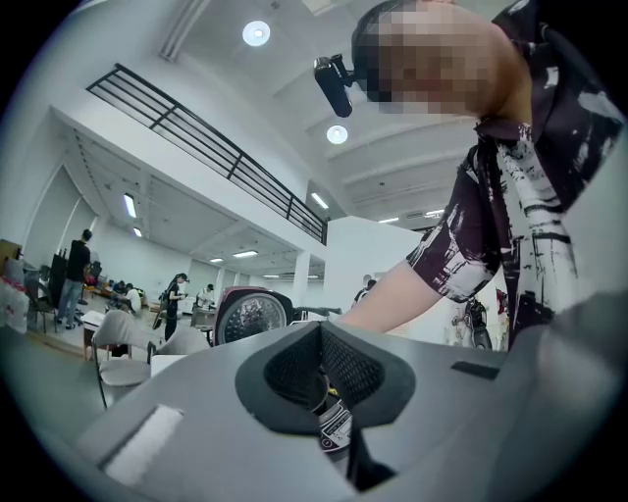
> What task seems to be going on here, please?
Someone seems to be reaching an arm behind the grey surface near the gripper, though the exact task isn't clear.
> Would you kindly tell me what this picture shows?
It shows a wide-angle view past black gripper jaws of a person in a dark and white patterned shirt leaning over, in a large white room with a railed upper level and other people in the background.
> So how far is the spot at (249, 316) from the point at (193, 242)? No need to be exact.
approx. 548 centimeters
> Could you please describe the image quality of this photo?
Fisheye-distorted, with dark corners and slight haze
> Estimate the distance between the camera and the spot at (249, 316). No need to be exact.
approx. 40 centimeters
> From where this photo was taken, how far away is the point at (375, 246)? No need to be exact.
approx. 356 centimeters
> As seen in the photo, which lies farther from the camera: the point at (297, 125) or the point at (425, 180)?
the point at (425, 180)
